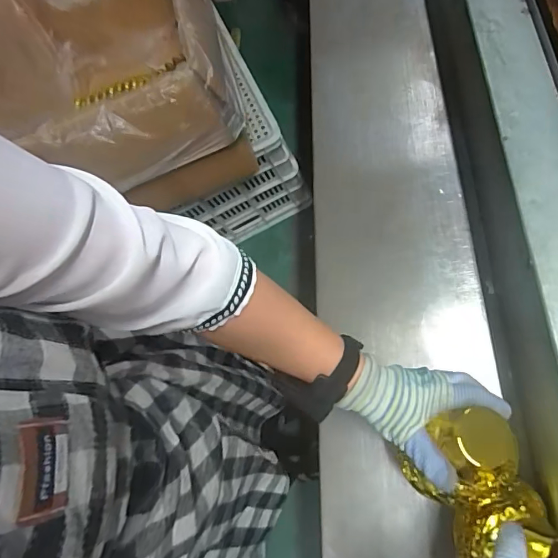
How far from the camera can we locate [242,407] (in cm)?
71.8

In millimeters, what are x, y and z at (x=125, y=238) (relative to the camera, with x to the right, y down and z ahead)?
(-97, -30, 315)

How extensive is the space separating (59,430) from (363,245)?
1.645ft

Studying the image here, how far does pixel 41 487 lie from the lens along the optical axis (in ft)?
0.847

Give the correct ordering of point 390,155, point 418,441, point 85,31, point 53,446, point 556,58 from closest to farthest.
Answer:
point 53,446, point 418,441, point 556,58, point 390,155, point 85,31

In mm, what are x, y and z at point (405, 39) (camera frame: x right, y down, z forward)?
(264, -507, 820)

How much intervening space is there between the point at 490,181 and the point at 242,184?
79.3 centimetres

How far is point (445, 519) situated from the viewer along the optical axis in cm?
55.8

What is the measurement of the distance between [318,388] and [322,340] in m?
0.049

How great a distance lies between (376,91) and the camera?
78.9 centimetres

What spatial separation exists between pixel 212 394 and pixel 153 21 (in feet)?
3.579

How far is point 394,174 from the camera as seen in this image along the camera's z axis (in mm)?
712

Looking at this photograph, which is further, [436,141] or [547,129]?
[436,141]

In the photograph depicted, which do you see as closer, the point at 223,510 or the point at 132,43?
the point at 223,510

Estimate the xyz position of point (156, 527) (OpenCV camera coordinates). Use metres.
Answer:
(-0.095, 0.206, 0.452)

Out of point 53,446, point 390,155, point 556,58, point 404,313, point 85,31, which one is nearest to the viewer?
point 53,446

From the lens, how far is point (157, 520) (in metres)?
0.454

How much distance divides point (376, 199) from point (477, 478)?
42.8 centimetres

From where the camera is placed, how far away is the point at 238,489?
2.028 feet

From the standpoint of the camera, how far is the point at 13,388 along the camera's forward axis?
262 millimetres

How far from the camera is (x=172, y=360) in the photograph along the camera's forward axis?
55.6cm

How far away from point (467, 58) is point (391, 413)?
0.579 metres

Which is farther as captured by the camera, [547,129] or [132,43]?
[132,43]
